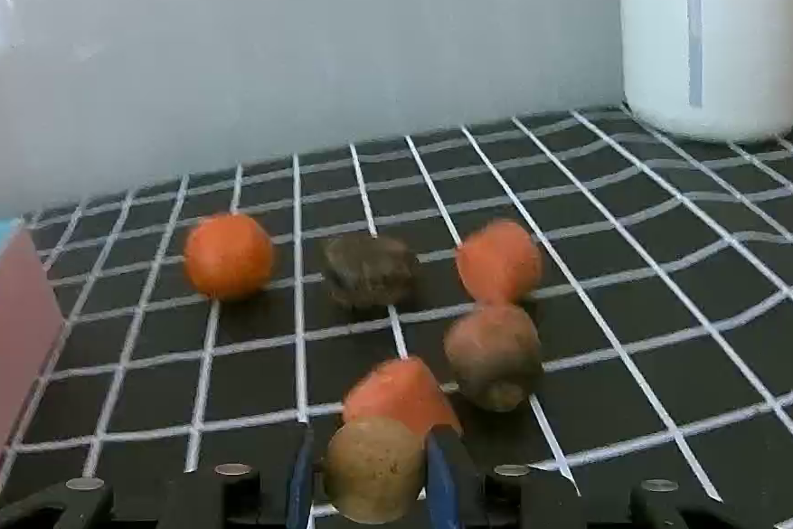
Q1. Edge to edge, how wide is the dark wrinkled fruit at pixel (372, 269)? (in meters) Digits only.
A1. 0.039

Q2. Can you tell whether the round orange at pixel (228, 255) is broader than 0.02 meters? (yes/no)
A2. Yes

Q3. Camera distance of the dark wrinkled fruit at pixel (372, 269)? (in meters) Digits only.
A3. 0.266

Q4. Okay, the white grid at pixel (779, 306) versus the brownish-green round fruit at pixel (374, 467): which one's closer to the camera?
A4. brownish-green round fruit

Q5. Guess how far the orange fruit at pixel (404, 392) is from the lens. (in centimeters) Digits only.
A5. 20.1

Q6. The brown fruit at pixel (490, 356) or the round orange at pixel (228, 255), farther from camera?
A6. round orange

